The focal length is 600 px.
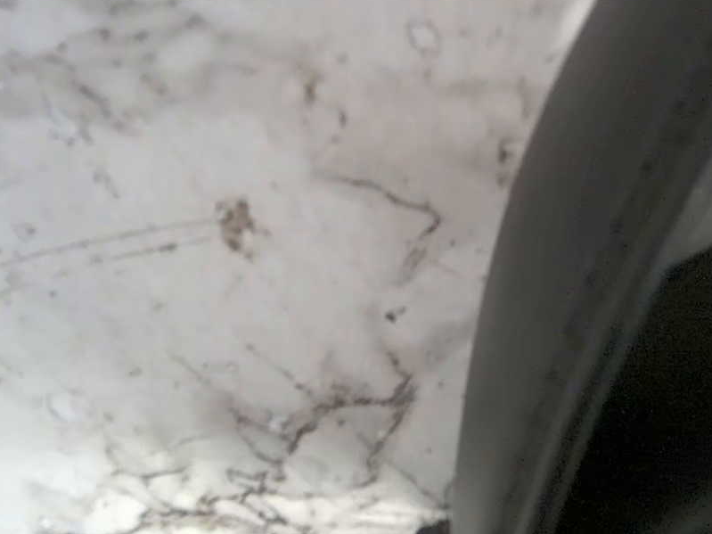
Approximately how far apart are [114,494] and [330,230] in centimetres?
6.6

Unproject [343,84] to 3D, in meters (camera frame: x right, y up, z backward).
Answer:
(-0.001, 0.021, -0.074)

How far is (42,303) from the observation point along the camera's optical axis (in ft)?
0.328

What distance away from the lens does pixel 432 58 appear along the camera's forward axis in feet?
0.229

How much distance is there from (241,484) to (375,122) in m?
0.067

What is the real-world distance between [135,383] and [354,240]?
4.4 centimetres

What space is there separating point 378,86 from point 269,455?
0.206 ft

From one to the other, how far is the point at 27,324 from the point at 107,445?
0.024m

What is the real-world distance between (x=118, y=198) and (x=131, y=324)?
0.77 inches

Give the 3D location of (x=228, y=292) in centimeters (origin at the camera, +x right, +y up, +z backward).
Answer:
(-1.7, -0.3, -9.3)

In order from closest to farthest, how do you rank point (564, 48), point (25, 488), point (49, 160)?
point (564, 48), point (49, 160), point (25, 488)

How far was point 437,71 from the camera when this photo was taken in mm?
70

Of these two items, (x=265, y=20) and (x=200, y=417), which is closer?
(x=265, y=20)

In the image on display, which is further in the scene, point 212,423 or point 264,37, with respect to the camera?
point 212,423

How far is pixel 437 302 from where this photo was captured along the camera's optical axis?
0.086 m

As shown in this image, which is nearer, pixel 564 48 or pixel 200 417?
pixel 564 48

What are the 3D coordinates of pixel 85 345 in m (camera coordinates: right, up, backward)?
(-0.040, -0.011, -0.103)

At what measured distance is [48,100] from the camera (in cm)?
8.3

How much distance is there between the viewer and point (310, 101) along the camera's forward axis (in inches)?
2.97

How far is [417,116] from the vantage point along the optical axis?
7.4 cm

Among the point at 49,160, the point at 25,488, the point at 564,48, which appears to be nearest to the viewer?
the point at 564,48

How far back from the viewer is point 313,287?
0.089 metres

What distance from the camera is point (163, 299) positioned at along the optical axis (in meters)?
0.095
